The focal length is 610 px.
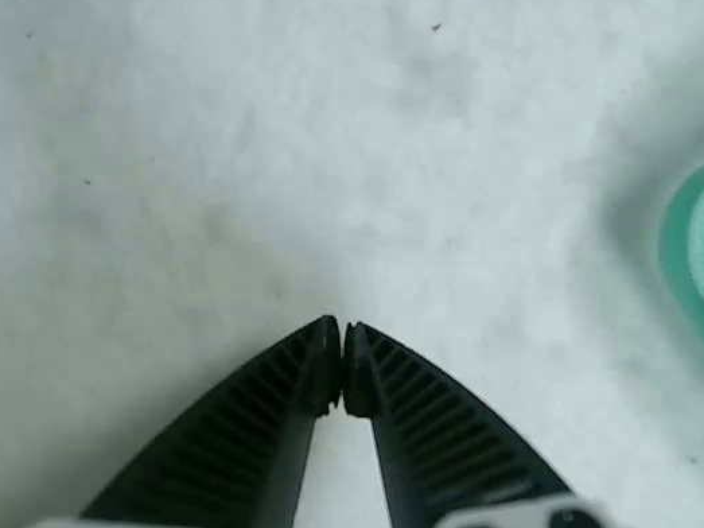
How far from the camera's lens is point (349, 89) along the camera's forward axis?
0.530 ft

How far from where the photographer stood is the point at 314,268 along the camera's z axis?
158 mm

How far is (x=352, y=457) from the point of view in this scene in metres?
0.153

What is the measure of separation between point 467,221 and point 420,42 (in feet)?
0.163

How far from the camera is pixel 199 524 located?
0.279 ft

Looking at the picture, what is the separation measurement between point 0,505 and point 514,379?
5.14 inches

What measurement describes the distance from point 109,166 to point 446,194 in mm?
86

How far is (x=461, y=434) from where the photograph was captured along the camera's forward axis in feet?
0.331

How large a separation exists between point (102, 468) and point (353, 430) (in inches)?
2.42

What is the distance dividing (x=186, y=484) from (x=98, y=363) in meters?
0.073

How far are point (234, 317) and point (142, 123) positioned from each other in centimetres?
5.4

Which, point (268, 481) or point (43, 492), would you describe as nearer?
point (268, 481)

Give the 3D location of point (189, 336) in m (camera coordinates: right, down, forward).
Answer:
(-0.041, 0.018, 0.155)

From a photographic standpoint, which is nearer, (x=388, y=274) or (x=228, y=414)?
(x=228, y=414)

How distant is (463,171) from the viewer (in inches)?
6.33

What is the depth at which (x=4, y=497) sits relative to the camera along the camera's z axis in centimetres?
15.2

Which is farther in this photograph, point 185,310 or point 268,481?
point 185,310

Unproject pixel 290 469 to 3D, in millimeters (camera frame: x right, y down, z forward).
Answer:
(-10, 35, 104)

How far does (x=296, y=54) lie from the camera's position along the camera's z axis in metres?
0.162

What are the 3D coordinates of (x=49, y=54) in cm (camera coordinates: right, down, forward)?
(-7.6, -5.3, 16.0)

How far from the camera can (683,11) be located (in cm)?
16.4
